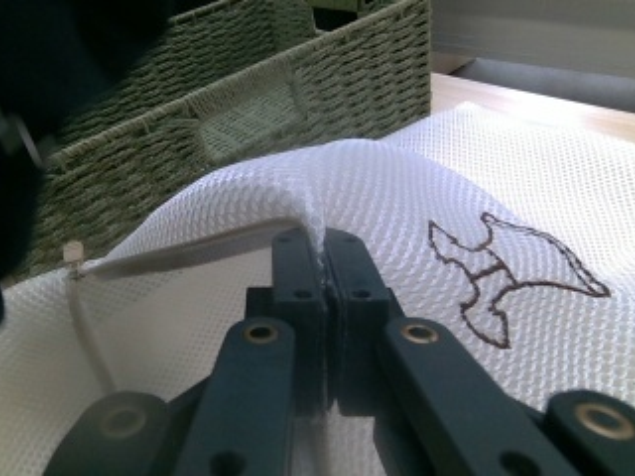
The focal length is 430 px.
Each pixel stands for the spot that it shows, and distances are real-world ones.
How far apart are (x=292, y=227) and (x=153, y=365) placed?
74mm

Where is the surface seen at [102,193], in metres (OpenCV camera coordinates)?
(-0.139, -0.029, 0.264)

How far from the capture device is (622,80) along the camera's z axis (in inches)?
53.54

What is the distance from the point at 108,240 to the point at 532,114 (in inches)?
15.32

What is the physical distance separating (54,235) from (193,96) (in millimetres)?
126

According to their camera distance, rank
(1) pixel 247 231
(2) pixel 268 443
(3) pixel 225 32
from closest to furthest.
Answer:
(2) pixel 268 443
(1) pixel 247 231
(3) pixel 225 32

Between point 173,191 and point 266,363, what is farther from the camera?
point 173,191

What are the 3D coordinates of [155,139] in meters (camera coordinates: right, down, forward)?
(-0.106, -0.064, 0.272)

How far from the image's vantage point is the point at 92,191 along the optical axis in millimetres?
260

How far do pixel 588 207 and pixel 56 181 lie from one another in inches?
13.33

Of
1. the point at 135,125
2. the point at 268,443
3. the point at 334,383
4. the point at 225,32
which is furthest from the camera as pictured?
the point at 225,32

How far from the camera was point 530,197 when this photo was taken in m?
0.319

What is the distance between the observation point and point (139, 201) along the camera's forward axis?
0.928 feet

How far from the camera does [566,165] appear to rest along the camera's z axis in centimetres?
33.6

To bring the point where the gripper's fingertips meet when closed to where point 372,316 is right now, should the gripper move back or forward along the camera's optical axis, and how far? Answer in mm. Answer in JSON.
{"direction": "back", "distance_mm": 33}

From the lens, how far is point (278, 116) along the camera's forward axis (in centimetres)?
32.4

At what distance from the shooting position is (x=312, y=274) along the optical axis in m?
0.088

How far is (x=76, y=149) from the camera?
0.244m

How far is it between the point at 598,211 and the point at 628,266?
49mm

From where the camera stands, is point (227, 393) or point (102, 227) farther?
point (102, 227)

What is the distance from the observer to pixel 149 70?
478 millimetres

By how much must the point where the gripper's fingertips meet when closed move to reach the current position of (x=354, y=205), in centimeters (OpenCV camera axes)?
(1.6, -1.9, 5.8)

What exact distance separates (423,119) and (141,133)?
260 millimetres

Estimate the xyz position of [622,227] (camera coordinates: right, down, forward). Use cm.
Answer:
(18.6, -0.7, 28.3)

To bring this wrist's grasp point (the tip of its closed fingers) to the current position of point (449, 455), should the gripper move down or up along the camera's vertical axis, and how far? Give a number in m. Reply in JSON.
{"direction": "down", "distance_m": 0.019}

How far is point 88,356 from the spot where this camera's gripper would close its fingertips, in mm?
93

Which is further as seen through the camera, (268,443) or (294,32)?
(294,32)
